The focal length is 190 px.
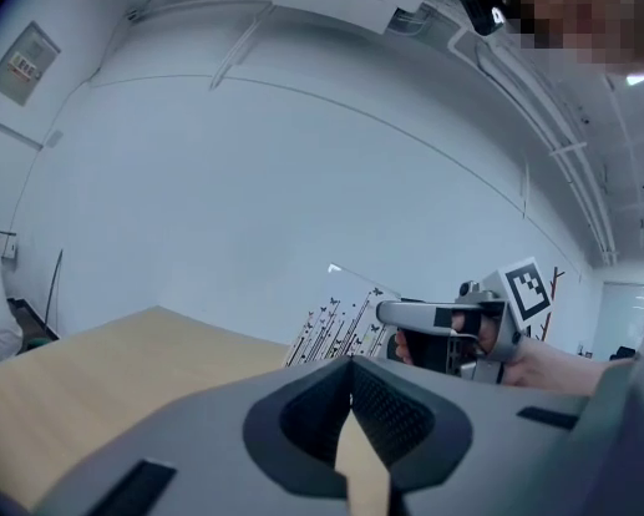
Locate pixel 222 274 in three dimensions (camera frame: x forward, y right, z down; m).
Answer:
(0.865, -0.479, 0.078)

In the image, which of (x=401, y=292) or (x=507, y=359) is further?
(x=401, y=292)

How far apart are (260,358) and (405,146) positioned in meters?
1.330

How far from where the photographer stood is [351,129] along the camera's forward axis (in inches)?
36.58

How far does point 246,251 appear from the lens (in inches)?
34.56

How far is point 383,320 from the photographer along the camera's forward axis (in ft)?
0.625

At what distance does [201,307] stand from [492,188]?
2041mm

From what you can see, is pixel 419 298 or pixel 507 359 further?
pixel 419 298

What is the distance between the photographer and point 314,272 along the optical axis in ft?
2.983

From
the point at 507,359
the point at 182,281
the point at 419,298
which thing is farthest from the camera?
the point at 419,298

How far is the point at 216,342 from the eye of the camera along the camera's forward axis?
2.322 feet

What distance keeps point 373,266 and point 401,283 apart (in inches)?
7.74

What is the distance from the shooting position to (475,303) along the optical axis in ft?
0.549

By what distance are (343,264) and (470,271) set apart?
0.870 metres

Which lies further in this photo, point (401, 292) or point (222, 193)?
point (401, 292)

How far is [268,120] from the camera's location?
885 millimetres

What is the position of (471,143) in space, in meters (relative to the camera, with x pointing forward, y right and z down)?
(1.024, 1.092, -0.879)

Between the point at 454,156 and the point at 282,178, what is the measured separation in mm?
1127

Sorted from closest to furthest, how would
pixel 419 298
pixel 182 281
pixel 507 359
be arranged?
pixel 507 359 → pixel 182 281 → pixel 419 298

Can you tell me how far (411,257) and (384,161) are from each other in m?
0.563

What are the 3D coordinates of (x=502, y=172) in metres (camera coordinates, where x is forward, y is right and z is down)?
(1.060, 1.462, -0.731)

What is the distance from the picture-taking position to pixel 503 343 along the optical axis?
0.121m

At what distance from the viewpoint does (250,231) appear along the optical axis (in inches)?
34.67
